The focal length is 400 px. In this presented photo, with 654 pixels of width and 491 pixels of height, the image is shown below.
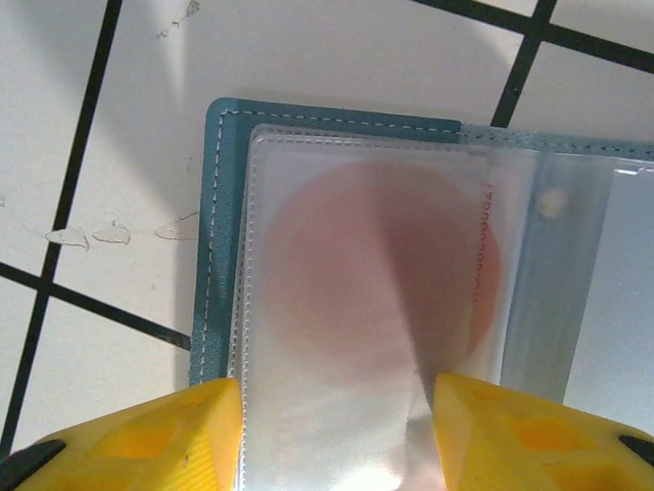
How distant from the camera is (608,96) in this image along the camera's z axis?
9.0 centimetres

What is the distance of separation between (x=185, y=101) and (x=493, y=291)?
0.294ft

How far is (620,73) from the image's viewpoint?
8.9cm

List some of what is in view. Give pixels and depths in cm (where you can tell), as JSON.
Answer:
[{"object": "big red disc", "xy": [378, 275], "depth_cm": 9.9}, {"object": "clear plastic sleeve", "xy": [308, 174]}, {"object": "card holder", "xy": [221, 235], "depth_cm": 10.2}]

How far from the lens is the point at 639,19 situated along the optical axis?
87 millimetres

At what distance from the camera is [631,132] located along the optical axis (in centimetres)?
9.0

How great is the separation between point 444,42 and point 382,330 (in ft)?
0.23

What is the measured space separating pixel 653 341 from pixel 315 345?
0.08 meters

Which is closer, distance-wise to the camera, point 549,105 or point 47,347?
point 549,105

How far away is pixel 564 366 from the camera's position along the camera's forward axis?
0.10 m

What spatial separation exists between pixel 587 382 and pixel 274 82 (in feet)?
0.34

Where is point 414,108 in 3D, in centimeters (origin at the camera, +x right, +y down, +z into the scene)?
(2.1, -3.3, 9.5)

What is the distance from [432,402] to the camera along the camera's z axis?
0.10 m

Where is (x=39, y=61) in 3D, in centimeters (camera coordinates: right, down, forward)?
(-7.5, -4.9, 10.5)

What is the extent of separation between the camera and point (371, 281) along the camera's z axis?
99 mm

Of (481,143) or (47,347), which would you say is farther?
(47,347)

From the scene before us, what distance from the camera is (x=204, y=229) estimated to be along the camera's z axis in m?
0.10
